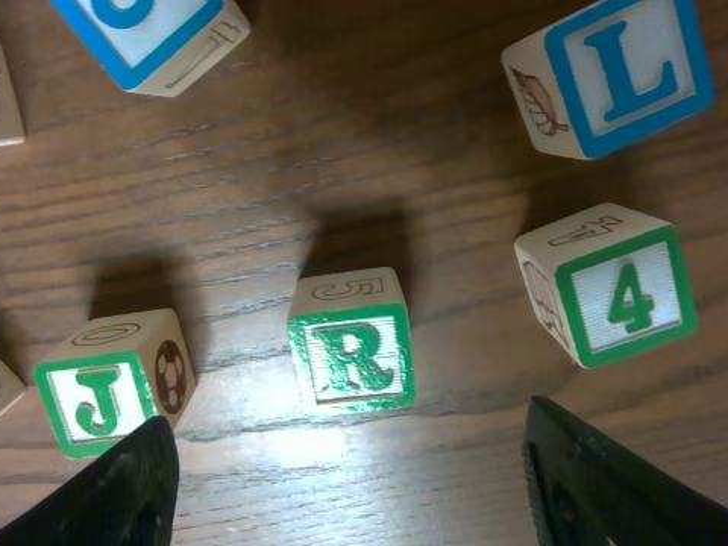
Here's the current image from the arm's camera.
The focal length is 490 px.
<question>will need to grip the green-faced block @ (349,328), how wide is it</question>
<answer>0.030m</answer>
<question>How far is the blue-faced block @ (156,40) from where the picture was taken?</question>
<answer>0.104m</answer>
